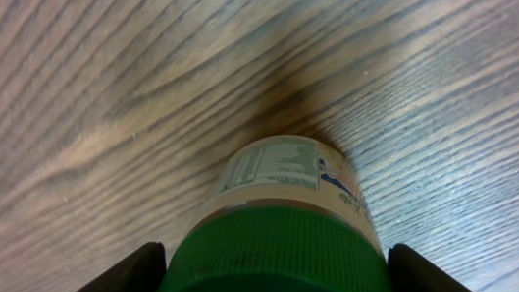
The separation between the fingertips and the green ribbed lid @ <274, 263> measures 3 cm.
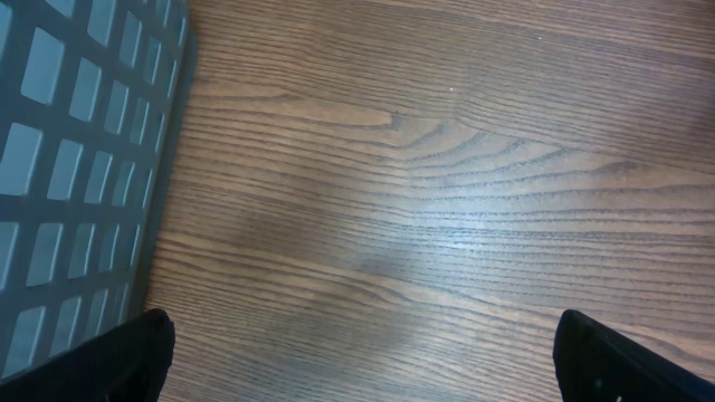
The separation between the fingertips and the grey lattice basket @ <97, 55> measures 17 cm.
